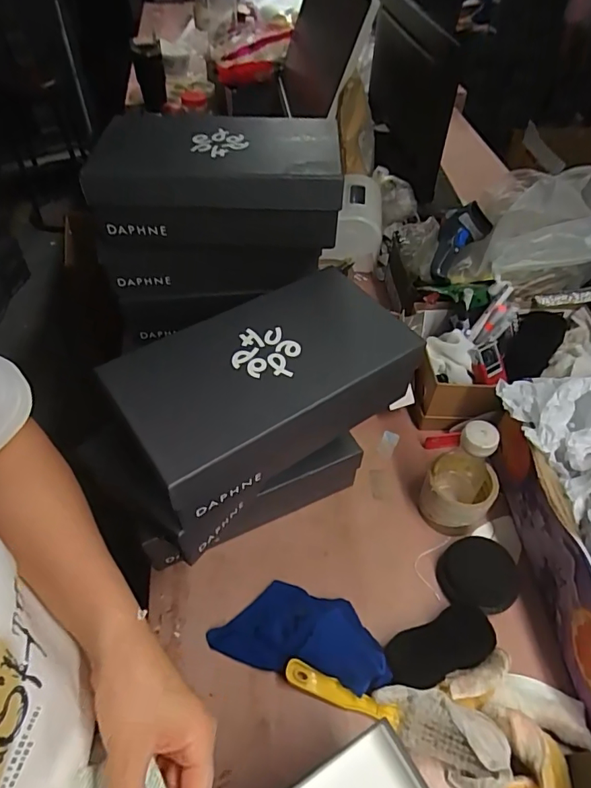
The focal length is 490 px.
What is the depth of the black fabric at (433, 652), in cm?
56.4
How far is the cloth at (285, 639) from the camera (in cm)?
57.9
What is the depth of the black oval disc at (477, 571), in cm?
62.5
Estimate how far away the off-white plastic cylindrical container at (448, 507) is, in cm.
66.2
